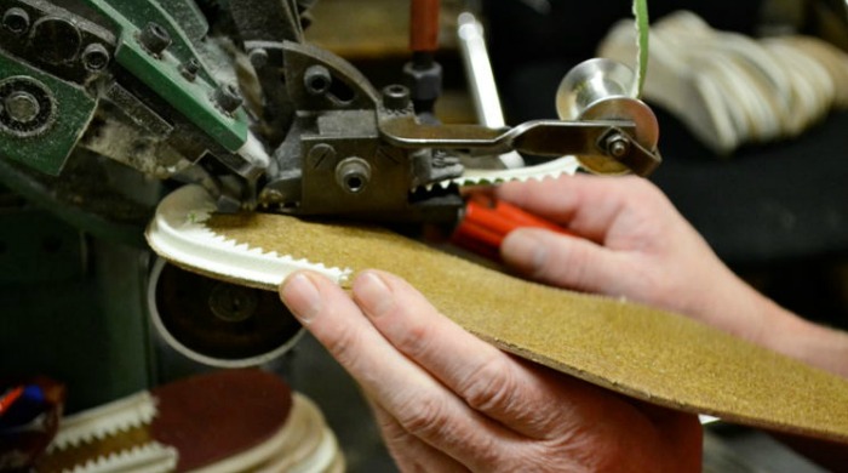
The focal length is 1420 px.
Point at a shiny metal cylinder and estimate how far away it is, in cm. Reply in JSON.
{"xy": [606, 104], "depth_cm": 63.4}
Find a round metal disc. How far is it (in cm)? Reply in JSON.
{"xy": [218, 319], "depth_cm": 68.0}
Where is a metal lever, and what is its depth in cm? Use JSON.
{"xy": [532, 141], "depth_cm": 64.1}
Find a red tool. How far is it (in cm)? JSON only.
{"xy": [494, 224], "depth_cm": 75.1}
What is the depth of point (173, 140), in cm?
61.7
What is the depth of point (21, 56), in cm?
58.1
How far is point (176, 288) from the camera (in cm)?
67.5
